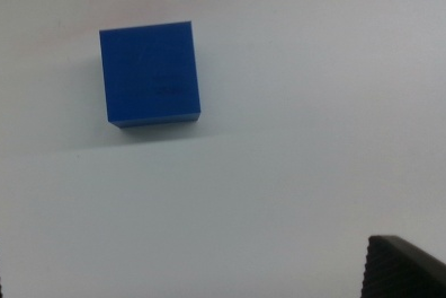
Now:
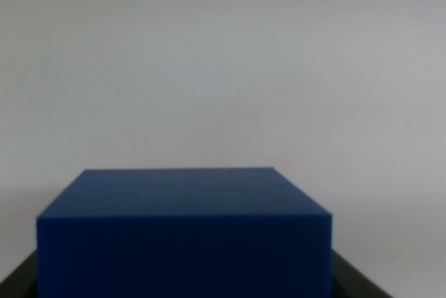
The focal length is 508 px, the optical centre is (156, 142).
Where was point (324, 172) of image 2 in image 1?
[227, 4]
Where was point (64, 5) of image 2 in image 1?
out of view
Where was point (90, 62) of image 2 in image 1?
out of view
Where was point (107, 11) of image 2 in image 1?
out of view
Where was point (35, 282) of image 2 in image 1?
on the gripper
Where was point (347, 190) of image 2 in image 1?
[241, 14]
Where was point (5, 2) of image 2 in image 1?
out of view
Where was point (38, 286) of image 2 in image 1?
on the gripper
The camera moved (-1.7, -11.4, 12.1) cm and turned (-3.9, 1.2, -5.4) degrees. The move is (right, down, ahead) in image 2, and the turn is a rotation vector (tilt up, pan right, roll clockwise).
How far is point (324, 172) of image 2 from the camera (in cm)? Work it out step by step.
In image 1: (227, 4)
Lens distortion: small
Corrected for the turn = (227, 4) rotated by (3.9, -1.2, 5.4) degrees = (232, -26)
Disparity in y = -26 - 172 = -198 px
Pixels from centre = -26 - 142 = -168 px
Depth = (focal length * move down - pixels from centre * move ahead) / disparity = (508 * (-11.4) - (-168) * 12.1) / (-198) = (-5791.2 - (-2032.8)) / (-198) = -3758.4 / (-198) = 19.0 cm
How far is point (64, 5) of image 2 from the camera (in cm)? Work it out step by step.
In image 1: out of view, so can't triangulate
Depth by eye ≈ 18.8 cm
